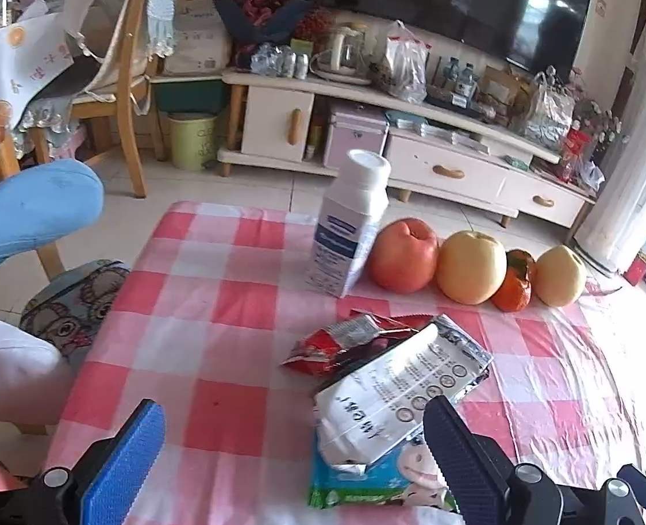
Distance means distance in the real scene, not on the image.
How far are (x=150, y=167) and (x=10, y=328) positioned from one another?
4.532ft

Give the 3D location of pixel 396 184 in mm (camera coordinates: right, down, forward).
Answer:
(301, -324, 1411)

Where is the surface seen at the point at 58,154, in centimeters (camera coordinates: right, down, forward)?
(-107.3, -49.3, 112.2)

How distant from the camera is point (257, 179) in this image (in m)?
1.433

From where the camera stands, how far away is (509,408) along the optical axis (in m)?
0.275

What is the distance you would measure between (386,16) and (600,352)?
1.422 metres

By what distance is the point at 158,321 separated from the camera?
28.0 centimetres

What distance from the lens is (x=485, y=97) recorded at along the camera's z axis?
1.358 meters

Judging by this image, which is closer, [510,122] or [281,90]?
[281,90]

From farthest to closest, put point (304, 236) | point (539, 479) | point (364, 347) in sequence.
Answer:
point (304, 236) > point (364, 347) > point (539, 479)

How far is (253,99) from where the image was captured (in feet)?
3.937

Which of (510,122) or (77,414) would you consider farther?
(510,122)

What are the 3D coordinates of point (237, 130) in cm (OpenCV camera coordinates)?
(-32.5, -52.6, 130.3)

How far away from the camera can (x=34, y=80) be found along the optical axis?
738mm

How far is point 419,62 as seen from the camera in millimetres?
1151

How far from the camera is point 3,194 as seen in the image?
0.378m

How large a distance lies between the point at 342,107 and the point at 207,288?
1.139m

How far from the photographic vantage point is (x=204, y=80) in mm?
1193

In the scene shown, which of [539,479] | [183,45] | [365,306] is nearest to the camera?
[539,479]

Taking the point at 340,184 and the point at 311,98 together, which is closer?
the point at 340,184

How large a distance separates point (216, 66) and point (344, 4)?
1.902 ft

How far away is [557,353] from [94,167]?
1790 millimetres

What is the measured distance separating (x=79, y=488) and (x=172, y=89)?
148.4 centimetres
